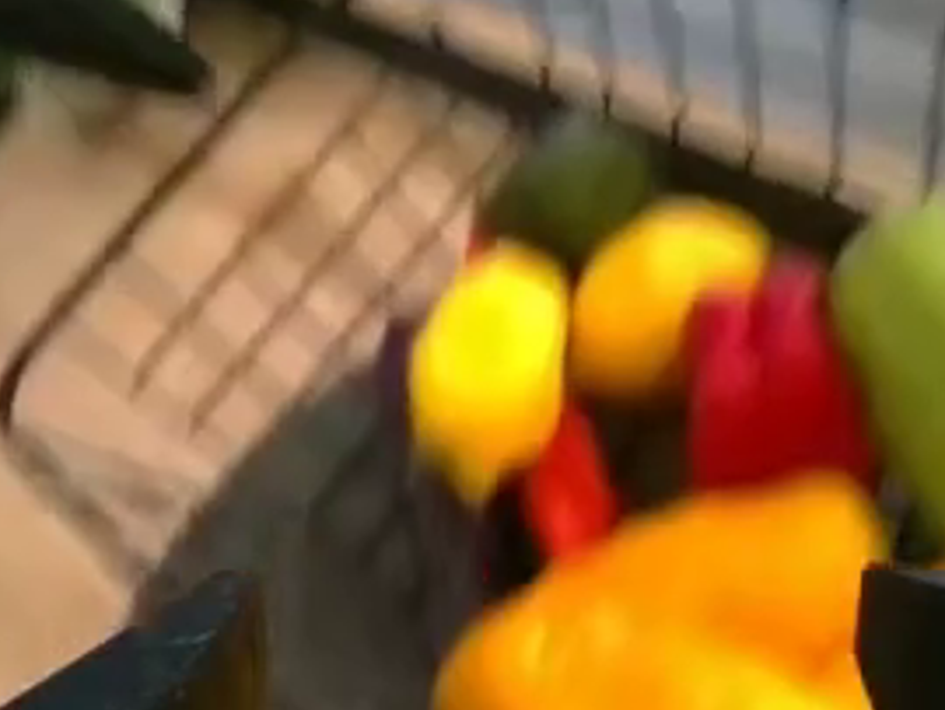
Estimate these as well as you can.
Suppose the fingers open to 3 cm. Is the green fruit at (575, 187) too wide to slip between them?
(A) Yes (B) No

(A) Yes

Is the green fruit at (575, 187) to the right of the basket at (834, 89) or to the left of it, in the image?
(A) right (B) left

(B) left

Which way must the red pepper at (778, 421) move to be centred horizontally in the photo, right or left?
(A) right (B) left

(B) left

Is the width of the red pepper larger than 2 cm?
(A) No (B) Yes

(B) Yes

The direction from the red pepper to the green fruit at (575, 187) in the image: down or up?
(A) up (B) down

(A) up

